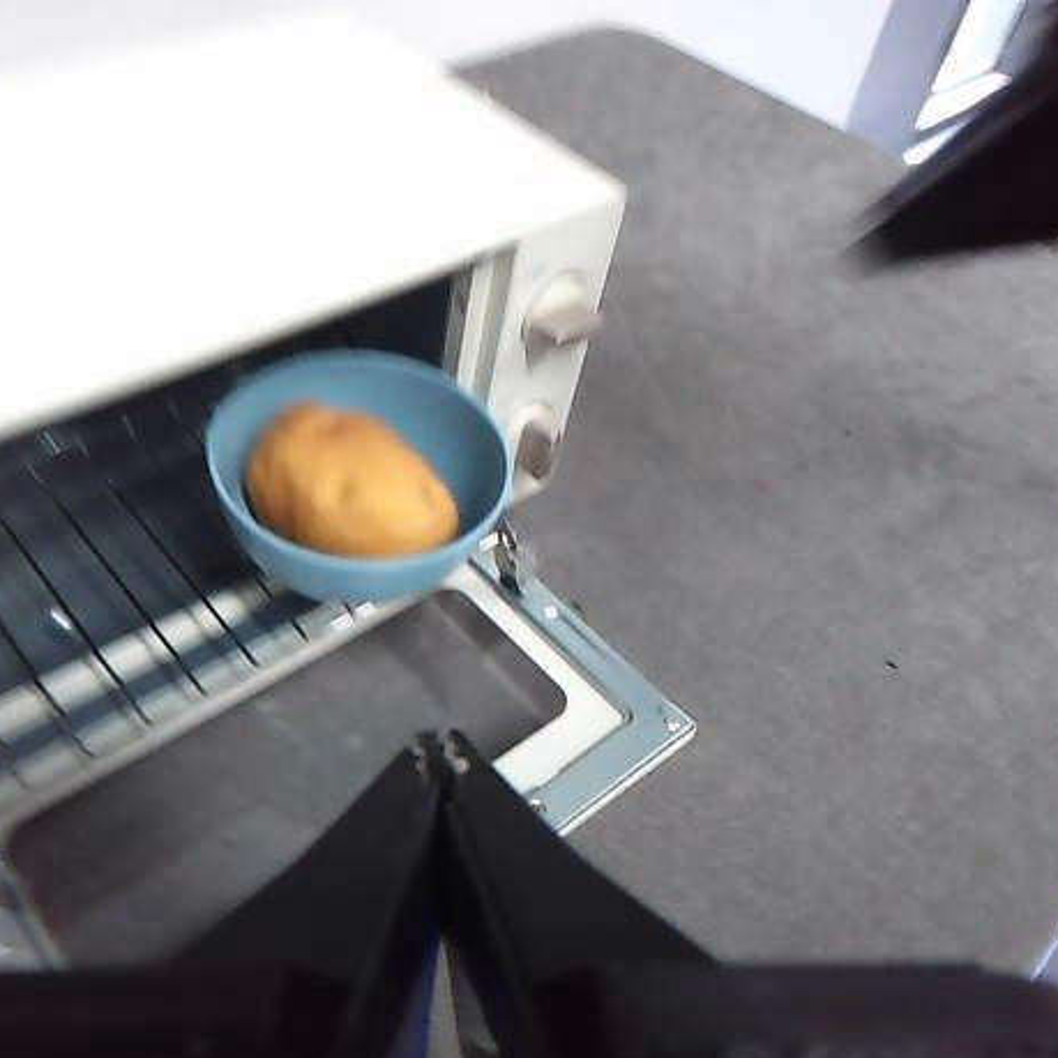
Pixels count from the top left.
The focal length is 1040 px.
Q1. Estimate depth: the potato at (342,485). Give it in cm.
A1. 40.7cm

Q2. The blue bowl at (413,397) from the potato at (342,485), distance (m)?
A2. 0.067m

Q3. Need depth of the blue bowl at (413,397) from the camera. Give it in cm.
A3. 45.2cm

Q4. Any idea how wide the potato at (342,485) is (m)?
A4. 0.087m

